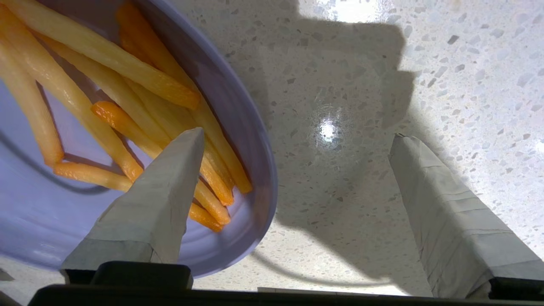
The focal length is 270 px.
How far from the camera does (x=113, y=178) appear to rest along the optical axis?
0.487ft

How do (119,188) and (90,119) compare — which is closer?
(90,119)

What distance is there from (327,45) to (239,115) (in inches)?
1.86

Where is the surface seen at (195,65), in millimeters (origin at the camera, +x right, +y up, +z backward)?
(-32, 36, -112)

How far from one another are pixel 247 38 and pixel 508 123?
12.7 centimetres

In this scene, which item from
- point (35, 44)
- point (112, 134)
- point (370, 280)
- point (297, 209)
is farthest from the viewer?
point (370, 280)

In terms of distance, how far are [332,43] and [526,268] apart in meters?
0.093

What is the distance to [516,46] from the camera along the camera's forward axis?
10.7cm

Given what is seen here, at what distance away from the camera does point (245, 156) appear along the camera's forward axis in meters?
0.135

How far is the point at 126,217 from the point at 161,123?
0.185 ft

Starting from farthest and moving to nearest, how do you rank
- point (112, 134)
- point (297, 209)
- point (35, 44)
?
point (297, 209), point (112, 134), point (35, 44)

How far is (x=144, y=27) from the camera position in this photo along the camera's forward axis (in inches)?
4.06

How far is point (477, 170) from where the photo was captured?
14.7 centimetres

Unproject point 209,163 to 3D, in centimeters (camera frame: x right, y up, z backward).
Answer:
(-3.1, -0.5, -13.4)

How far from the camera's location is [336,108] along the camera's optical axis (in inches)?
5.06

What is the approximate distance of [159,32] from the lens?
0.107m

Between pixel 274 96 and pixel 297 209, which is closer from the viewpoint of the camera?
pixel 274 96

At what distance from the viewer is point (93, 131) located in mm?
127

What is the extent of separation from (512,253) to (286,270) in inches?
6.96

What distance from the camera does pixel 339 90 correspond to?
12.3 cm

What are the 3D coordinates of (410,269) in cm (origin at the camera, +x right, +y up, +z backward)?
(10.8, -9.1, -21.3)

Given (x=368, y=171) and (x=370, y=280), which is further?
(x=370, y=280)
